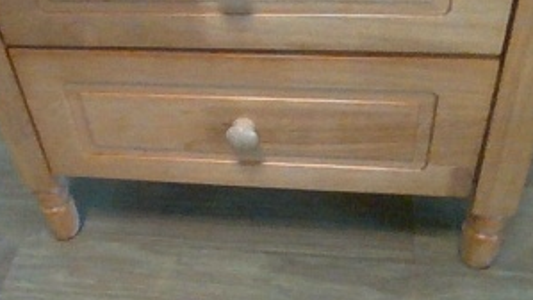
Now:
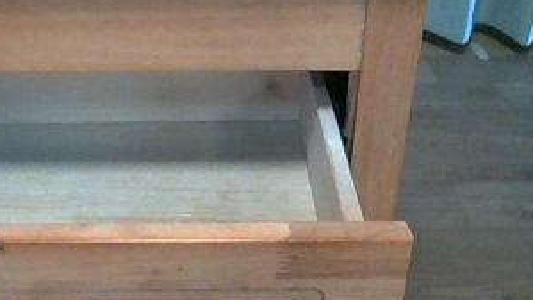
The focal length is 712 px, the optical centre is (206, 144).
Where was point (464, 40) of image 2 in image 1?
out of view
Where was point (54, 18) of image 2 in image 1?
out of view
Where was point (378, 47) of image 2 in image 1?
out of view
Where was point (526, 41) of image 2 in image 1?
out of view
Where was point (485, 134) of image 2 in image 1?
out of view
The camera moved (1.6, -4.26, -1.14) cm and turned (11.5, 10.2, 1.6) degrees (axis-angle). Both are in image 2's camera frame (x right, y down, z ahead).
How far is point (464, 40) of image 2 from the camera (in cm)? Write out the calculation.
In image 1: out of view, so can't triangulate
Depth ≈ 144.2 cm
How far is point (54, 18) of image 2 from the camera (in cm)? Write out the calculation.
In image 1: out of view, so can't triangulate
Depth ≈ 43.2 cm
